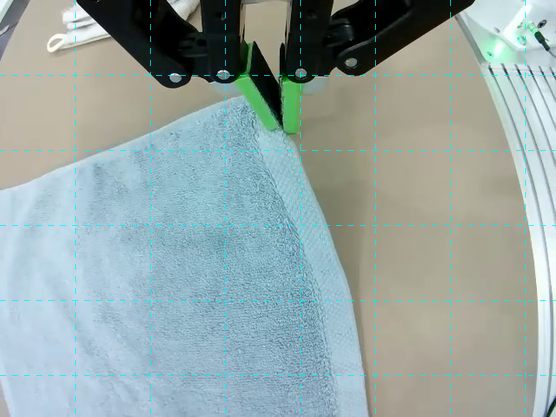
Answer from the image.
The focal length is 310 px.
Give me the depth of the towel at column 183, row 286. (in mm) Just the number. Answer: 195
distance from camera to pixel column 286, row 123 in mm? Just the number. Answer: 140
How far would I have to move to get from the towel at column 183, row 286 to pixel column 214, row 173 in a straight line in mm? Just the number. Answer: 78
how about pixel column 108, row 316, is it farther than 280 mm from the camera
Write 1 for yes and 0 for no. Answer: 0
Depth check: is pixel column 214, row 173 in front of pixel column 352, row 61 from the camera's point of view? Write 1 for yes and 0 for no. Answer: 0
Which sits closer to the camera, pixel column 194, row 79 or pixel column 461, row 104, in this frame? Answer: pixel column 461, row 104
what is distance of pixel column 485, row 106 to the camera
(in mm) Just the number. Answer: 201
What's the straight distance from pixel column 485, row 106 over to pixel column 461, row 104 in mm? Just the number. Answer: 24
